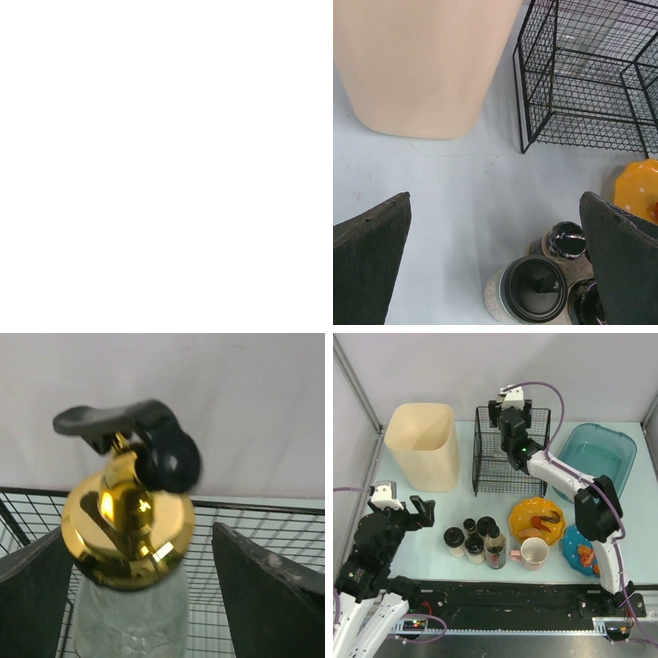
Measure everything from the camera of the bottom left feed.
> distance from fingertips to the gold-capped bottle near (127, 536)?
about 5.9 centimetres
